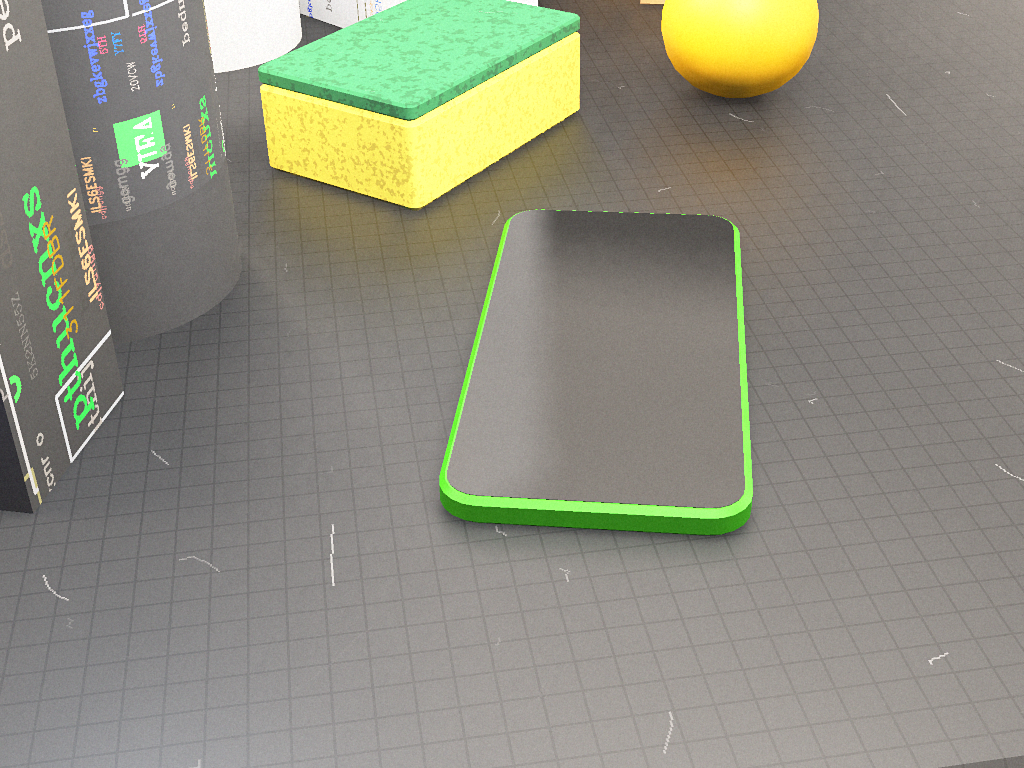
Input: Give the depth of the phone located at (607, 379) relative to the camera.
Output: I'd say 37.9 cm.
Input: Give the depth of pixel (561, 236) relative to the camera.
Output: I'd say 45.0 cm.
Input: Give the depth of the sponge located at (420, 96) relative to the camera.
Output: I'd say 46.9 cm.
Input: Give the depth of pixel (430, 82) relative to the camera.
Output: I'd say 48.0 cm.
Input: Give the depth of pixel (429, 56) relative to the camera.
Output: I'd say 50.2 cm.
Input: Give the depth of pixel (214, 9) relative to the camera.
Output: I'd say 59.0 cm.
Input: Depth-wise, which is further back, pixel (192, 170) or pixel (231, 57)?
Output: Pixel (231, 57) is deeper.
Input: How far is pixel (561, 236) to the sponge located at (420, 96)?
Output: Around 7.1 cm.
